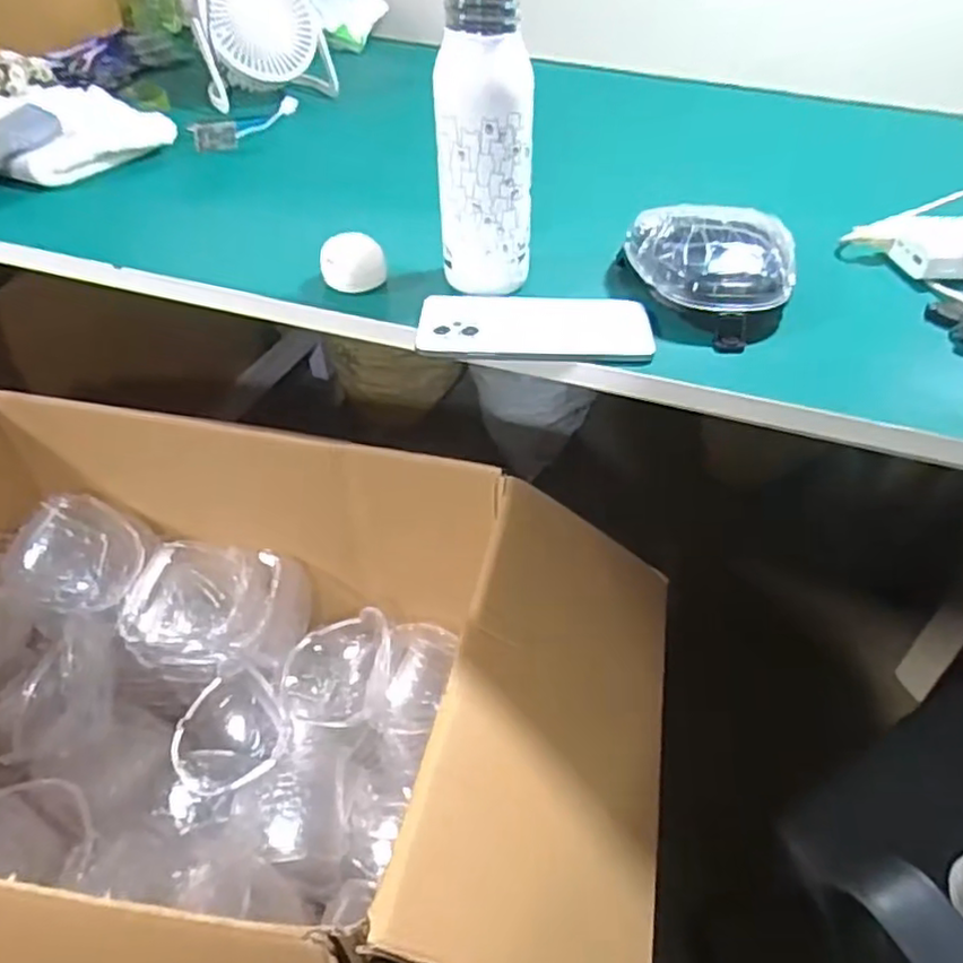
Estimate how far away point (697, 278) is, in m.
0.501
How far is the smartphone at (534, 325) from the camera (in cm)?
51.3
